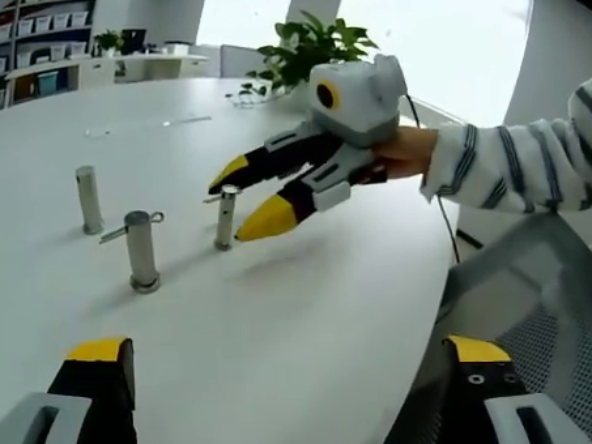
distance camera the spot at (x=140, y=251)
I'd say 0.17 metres.
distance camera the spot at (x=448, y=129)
I'd say 0.25 metres.
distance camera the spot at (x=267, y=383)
I'd say 0.16 metres.
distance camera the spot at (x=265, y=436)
I'd say 0.13 metres.
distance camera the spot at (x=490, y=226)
I'd say 1.99 metres.
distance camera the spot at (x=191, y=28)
I'd say 3.46 metres.
